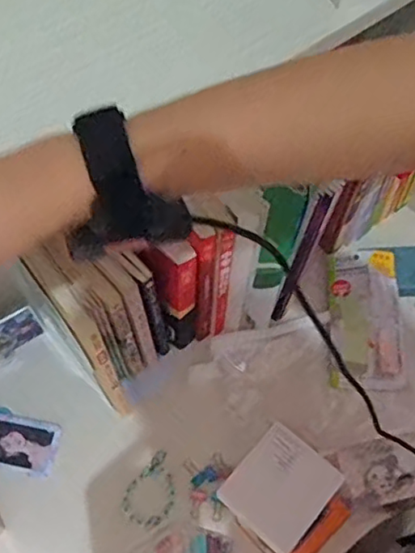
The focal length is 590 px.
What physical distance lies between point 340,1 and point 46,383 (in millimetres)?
619

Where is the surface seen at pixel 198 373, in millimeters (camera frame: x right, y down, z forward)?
(-12, 130, 791)

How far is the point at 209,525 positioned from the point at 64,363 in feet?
0.974

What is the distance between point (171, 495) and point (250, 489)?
0.487ft

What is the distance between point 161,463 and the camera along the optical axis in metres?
0.751

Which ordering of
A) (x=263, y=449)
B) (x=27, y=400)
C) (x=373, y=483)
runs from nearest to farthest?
(x=263, y=449)
(x=373, y=483)
(x=27, y=400)

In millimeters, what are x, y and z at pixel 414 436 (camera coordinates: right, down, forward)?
(257, 200, 752)

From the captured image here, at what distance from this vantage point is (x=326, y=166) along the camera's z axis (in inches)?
11.46

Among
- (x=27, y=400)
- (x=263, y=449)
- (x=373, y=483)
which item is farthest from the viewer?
(x=27, y=400)

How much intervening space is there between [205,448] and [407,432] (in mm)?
253

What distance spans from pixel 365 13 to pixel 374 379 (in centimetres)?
49.2

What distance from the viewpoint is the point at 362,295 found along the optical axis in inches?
32.97

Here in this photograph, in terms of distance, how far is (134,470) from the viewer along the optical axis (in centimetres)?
74.6

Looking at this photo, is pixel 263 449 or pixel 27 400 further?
pixel 27 400

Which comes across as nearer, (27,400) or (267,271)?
(267,271)

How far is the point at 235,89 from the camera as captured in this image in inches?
11.33

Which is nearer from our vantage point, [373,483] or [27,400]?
[373,483]

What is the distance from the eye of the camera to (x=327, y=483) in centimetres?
62.2

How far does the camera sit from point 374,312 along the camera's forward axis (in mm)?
826

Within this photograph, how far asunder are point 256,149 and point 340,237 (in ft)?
2.199

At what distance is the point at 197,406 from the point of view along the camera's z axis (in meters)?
0.778

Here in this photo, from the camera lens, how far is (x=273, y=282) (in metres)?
0.729

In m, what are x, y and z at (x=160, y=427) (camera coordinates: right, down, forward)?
(-0.061, 0.196, 0.770)
